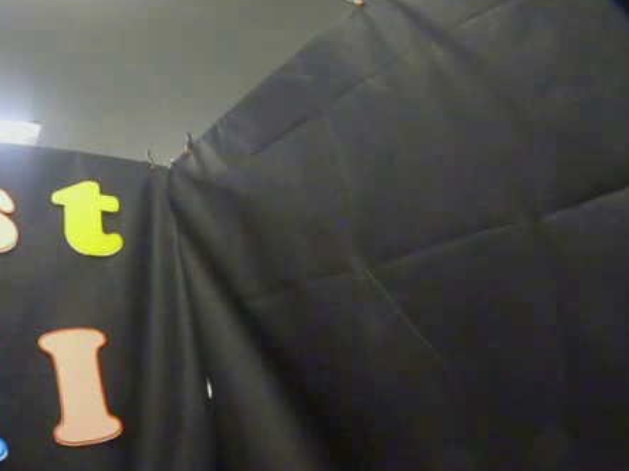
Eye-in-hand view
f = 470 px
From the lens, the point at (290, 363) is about 83.6 centimeters away.
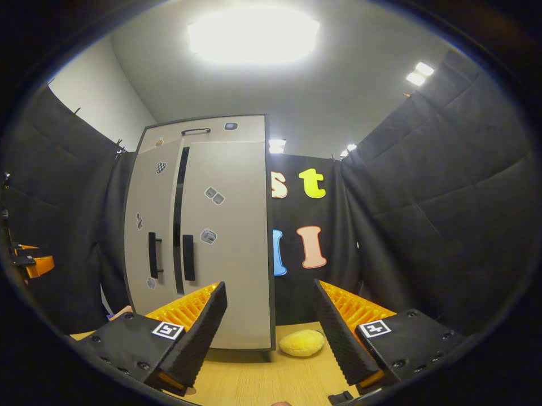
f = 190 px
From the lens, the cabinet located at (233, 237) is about 46.1 centimeters away.
